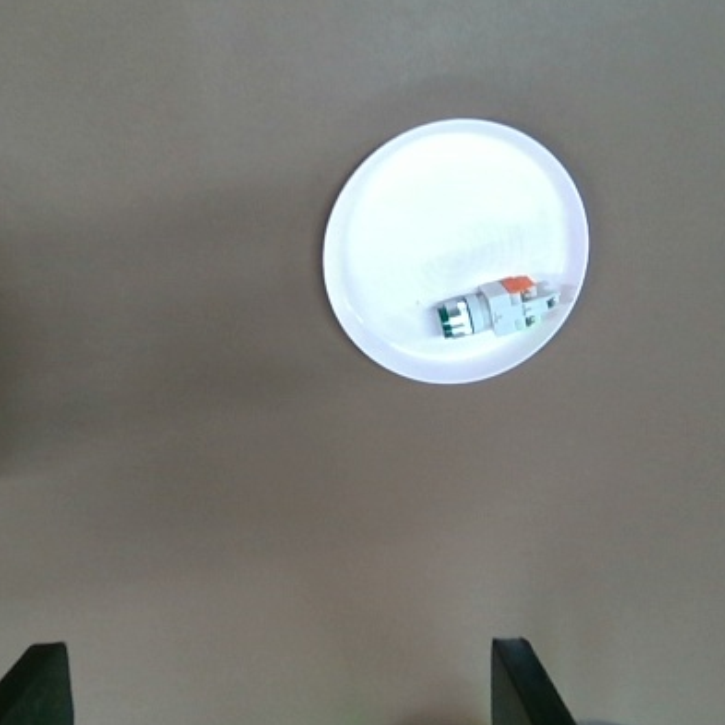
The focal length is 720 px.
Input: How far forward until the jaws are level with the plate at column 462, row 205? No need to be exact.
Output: Around 35 centimetres to go.
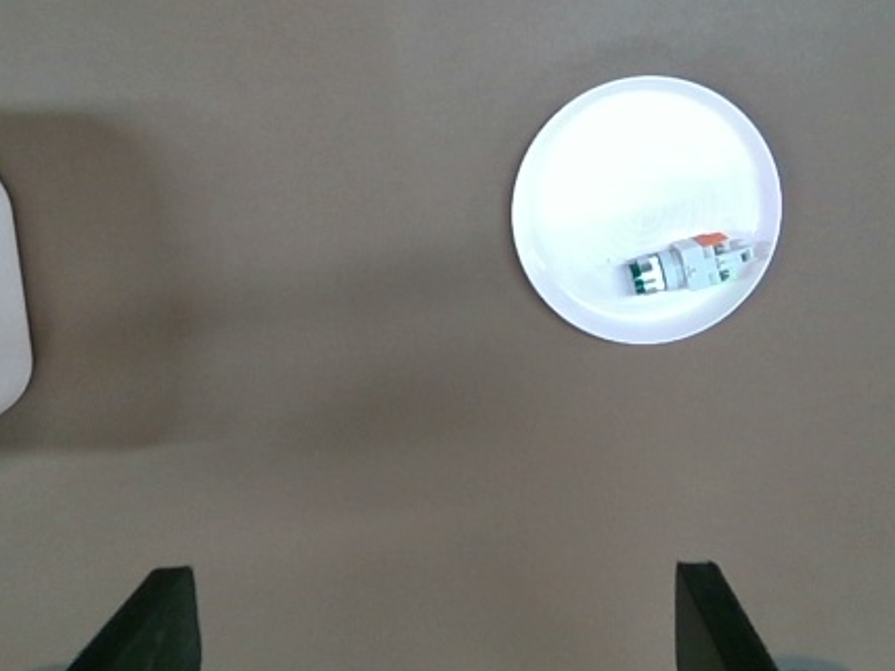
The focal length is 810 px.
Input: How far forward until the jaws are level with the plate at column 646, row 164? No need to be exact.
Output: Around 41 centimetres to go.
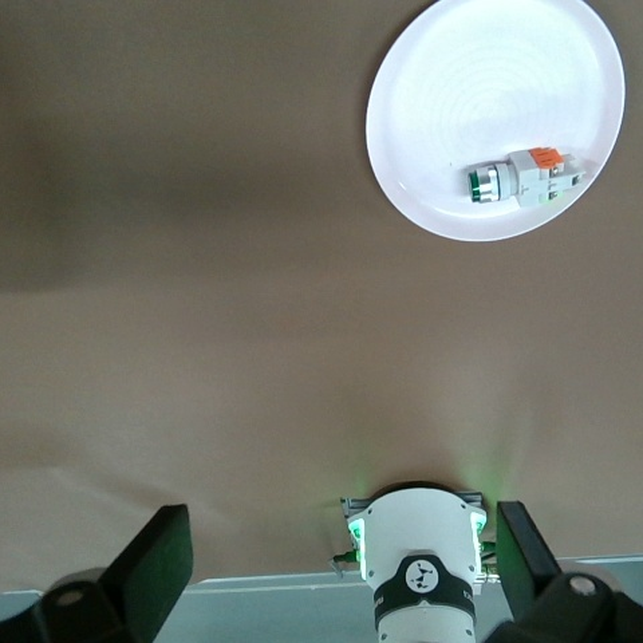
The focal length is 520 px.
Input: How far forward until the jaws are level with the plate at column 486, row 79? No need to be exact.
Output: Around 23 centimetres to go.
